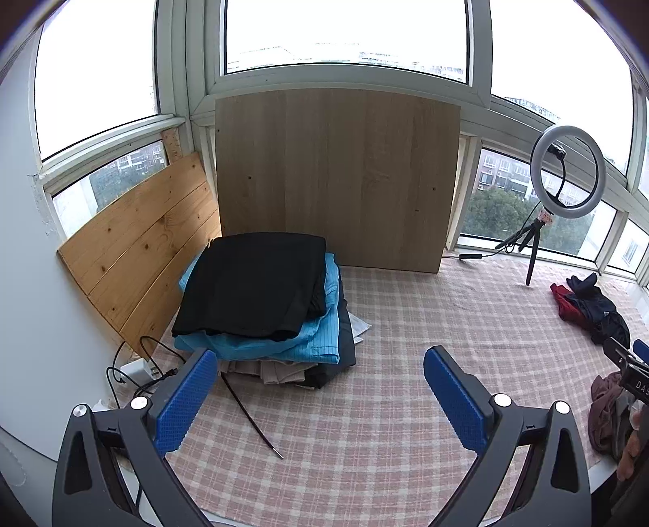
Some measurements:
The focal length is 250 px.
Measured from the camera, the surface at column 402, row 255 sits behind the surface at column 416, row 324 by 13.5 cm.
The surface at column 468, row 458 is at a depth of 24.8 cm.
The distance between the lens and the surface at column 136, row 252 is 36.8 cm.
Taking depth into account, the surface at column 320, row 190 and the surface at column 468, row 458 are 59.0 cm apart.
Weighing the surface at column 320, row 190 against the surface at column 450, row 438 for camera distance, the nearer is the surface at column 450, row 438.
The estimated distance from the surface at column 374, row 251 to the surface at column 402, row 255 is 7.4 cm.
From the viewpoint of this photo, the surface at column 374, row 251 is 60.3 cm away.
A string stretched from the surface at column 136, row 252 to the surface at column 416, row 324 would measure 56.0 cm.
